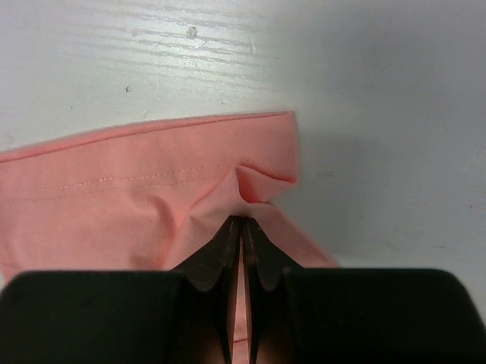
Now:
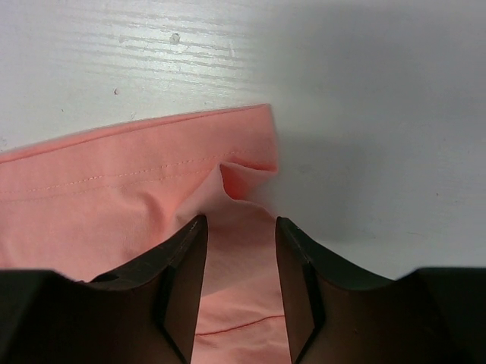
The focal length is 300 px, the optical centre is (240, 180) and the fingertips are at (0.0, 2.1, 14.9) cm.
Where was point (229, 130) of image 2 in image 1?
[249, 137]
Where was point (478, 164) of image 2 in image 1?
out of view
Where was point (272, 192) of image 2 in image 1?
[291, 203]
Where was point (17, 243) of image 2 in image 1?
[23, 243]
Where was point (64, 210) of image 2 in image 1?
[72, 211]
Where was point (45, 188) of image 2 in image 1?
[53, 188]
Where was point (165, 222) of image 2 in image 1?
[176, 228]
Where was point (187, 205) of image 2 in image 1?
[201, 210]
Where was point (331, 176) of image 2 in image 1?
[353, 185]
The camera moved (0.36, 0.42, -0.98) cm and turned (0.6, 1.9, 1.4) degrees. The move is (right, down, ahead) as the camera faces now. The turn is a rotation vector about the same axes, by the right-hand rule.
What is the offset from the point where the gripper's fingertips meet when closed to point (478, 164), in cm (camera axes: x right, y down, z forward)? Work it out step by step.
Match in image 1: out of view, so can't triangulate
Estimated depth: about 14.0 cm
Right of the camera: about 11.3 cm
Down from the camera: about -0.7 cm
Offset = (right, down, depth) - fingertips = (11.3, -0.7, 14.0) - (0.0, 2.1, 14.9) = (11.3, -2.8, -0.9) cm
Between the fingers? no
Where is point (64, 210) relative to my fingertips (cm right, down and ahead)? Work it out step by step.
Match in image 1: (72, 211)
Lens distortion: small
Corrected for the turn = (72, 211) rotated by (-0.6, -1.9, -1.4) degrees = (59, 219)
Shift in y = 219 - 210 = 9 px, too small to triangulate
Estimated depth: about 16.7 cm
Right of the camera = (x - centre x) * depth / focal length = (64 - 240) * 16.7 / 300 = -9.8 cm
Down from the camera = (y - centre y) * depth / focal length = (210 - 180) * 16.7 / 300 = 1.7 cm
Offset = (right, down, depth) - fingertips = (-9.8, 1.7, 16.7) - (0.0, 2.1, 14.9) = (-9.8, -0.4, 1.8) cm
Between the fingers? no
